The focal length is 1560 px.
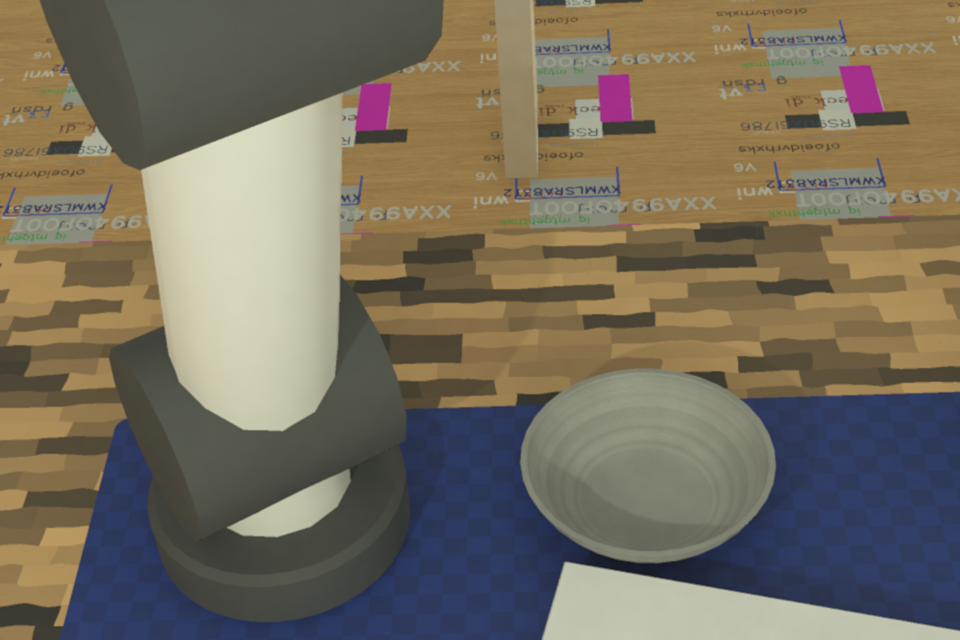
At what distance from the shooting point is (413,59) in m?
0.529

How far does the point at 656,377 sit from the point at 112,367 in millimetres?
278

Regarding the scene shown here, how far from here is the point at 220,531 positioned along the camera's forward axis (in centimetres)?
75.1

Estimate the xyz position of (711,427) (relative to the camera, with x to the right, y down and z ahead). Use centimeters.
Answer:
(12.0, 5.6, 80.6)

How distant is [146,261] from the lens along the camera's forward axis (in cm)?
96.2

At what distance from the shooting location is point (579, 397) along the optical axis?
0.812 m

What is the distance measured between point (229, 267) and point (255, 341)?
2.07 inches

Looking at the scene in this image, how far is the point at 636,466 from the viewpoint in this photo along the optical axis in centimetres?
80.7

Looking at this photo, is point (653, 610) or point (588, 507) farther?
point (588, 507)

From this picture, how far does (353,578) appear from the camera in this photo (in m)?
0.747

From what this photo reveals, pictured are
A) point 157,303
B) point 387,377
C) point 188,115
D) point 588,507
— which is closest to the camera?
point 188,115

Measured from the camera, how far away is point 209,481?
683 millimetres

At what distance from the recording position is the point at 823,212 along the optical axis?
2074 mm

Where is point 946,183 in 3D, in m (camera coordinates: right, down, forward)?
(0.630, -0.184, 2.104)

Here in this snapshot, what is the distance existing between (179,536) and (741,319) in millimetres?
342

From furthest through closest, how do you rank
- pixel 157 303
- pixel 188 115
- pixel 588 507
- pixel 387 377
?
pixel 157 303 → pixel 588 507 → pixel 387 377 → pixel 188 115

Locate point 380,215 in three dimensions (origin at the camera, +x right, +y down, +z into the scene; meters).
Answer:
(-0.136, -0.143, 2.128)

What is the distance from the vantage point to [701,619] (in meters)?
0.708

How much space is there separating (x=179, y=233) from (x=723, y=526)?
0.324m

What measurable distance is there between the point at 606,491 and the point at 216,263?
0.944 ft

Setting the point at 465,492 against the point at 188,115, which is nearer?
the point at 188,115

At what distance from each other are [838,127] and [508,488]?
5.031 feet
